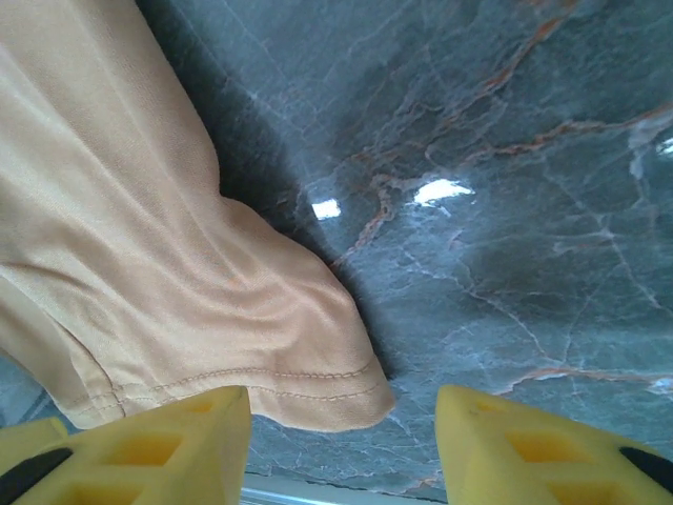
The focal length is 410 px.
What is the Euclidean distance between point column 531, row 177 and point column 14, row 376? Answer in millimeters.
307 mm
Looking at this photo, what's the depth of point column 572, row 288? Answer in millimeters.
91 mm
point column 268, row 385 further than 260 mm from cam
no
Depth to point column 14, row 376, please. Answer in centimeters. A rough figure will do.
25 cm
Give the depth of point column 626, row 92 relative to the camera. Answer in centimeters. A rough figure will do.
7 cm
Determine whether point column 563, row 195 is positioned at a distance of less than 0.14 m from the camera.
yes
